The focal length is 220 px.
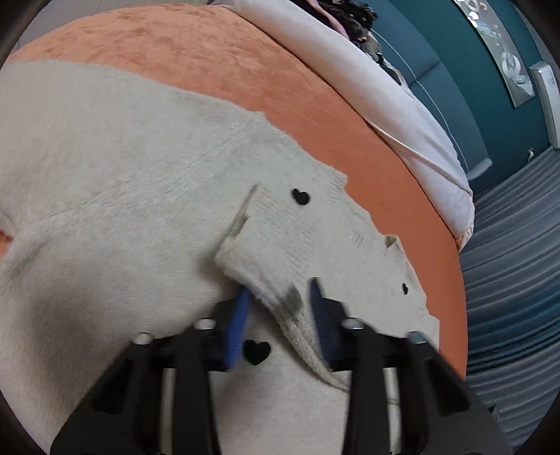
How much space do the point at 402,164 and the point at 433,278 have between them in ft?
1.320

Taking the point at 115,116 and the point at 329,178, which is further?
the point at 329,178

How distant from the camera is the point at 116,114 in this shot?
0.102m

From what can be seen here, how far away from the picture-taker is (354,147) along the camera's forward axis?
0.376 metres

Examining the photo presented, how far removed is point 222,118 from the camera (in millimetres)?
158

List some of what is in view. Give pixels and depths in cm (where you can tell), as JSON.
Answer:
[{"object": "orange blanket", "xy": [196, 46]}, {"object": "white duvet", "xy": [368, 87], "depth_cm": 47.2}, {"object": "cream knit sweater", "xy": [122, 195], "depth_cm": 9.6}]

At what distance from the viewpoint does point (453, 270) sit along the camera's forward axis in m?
0.724

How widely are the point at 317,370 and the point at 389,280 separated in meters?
0.162

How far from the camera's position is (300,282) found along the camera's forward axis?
0.153 metres

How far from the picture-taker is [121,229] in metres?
0.091

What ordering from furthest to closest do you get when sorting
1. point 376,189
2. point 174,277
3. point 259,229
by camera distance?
point 376,189, point 259,229, point 174,277

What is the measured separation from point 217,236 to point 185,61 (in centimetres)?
23.0

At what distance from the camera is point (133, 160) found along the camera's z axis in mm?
105

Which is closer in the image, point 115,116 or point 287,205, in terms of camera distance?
point 115,116

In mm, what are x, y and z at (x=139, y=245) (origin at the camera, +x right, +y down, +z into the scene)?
(-74, 9, 95)

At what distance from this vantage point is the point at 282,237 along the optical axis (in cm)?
16.0

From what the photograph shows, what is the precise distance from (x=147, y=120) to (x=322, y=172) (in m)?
0.179

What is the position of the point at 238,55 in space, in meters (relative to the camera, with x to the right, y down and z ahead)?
(-0.068, -0.285, 0.264)
